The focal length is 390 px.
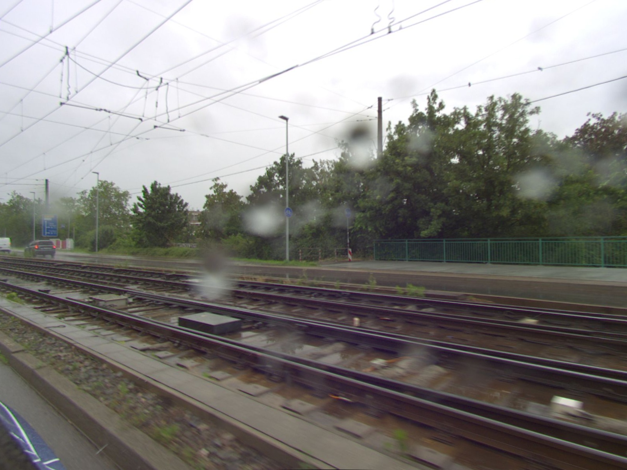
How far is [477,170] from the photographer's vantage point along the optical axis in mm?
19951

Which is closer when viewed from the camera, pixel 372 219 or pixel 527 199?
pixel 527 199

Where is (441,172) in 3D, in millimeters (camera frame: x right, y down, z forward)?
(7103, -3379, 21312)

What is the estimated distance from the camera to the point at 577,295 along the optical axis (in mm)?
10642

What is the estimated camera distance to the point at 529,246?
21.5m

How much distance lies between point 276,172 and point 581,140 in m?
26.9

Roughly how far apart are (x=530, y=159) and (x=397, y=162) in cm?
707

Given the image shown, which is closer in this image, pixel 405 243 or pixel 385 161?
pixel 385 161

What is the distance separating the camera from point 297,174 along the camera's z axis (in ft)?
118

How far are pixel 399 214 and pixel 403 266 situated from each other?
2949 millimetres

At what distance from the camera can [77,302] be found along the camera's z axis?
31.6ft

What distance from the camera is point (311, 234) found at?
3066 centimetres

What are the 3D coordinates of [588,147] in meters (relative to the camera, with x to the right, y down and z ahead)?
(20.77, -6.43, 28.63)

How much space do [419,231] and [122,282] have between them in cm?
1716

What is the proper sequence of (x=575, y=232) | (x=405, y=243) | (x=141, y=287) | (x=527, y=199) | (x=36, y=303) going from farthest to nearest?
(x=405, y=243)
(x=575, y=232)
(x=527, y=199)
(x=141, y=287)
(x=36, y=303)

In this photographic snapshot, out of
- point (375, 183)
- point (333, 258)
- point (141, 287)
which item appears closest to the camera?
point (141, 287)

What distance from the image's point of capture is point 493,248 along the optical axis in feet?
67.1

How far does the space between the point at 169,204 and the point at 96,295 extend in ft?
86.1

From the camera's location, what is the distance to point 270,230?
33338 millimetres

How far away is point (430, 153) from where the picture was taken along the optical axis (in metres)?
22.2

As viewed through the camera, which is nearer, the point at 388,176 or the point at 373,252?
the point at 388,176

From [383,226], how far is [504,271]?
28.2 feet

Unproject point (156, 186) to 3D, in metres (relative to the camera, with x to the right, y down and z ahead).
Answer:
(-14.10, -4.27, 35.85)
